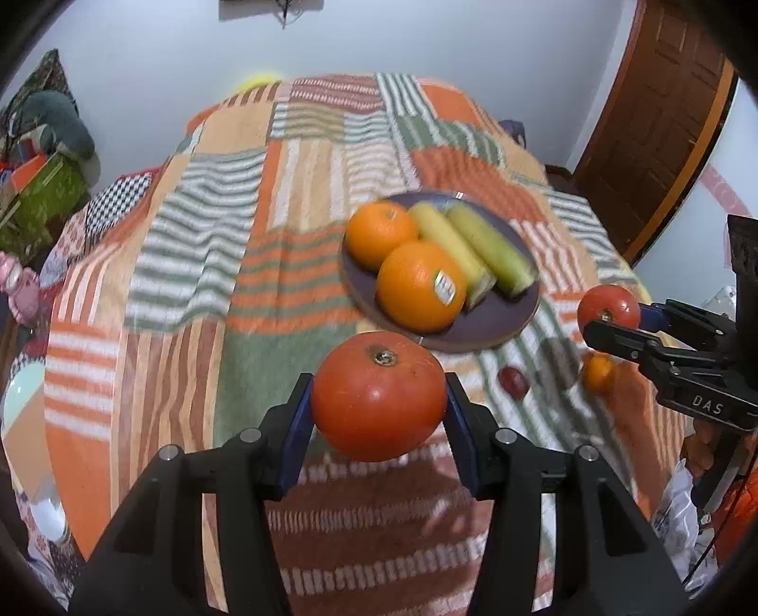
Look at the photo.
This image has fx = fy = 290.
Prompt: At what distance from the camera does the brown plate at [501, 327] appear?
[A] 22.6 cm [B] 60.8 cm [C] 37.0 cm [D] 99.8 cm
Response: [A] 22.6 cm

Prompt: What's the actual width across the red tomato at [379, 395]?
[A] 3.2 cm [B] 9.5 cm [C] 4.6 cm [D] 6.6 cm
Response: [C] 4.6 cm

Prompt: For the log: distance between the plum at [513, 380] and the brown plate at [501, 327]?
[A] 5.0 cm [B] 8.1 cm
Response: [A] 5.0 cm

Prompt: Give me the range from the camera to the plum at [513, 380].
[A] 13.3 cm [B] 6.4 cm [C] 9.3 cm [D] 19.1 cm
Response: [D] 19.1 cm

